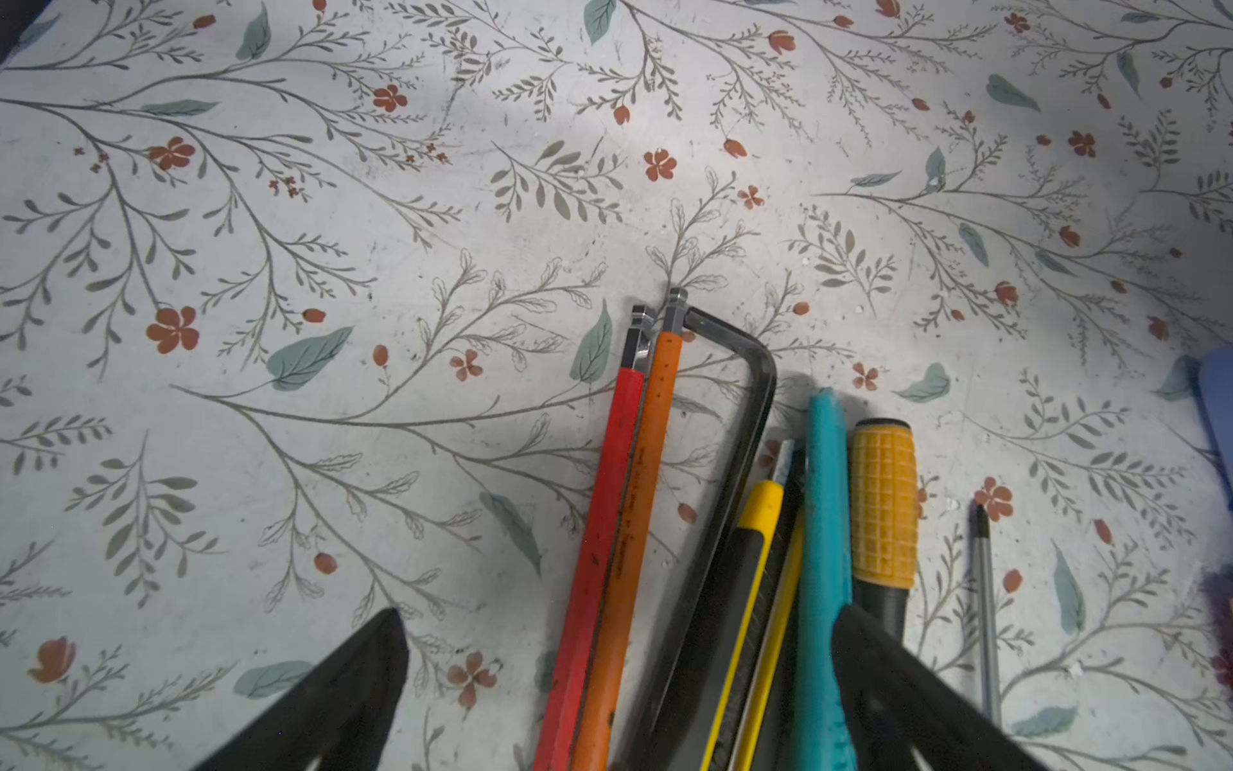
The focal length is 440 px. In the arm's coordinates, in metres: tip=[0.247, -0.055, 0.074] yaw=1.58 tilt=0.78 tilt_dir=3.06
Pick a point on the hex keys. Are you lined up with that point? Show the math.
Hex keys: at (637, 501)
Where the gripper would land if lowered vertically: (598, 598)
Error right in the image ≈ 0.014 m
Error up in the image ≈ 0.030 m
Image right, in the arm's axes = (cos(yaw), sin(yaw)) = (cos(1.58), sin(1.58)) = (-0.009, 1.000)
Image up, in the arm's axes = (-sin(yaw), cos(yaw)) = (-1.000, -0.009)
Move = error right × image right + error up × image up = 0.014 × (-0.009, 1.000) + 0.030 × (-1.000, -0.009) = (-0.030, 0.014) m
Goal = tip + move = (0.247, -0.055) + (-0.030, 0.014) = (0.217, -0.041) m
Length of the move = √((-0.030)² + 0.014²) = 0.033 m
Lined up (within 0.02 m)? 0.033 ≥ 0.02, so no
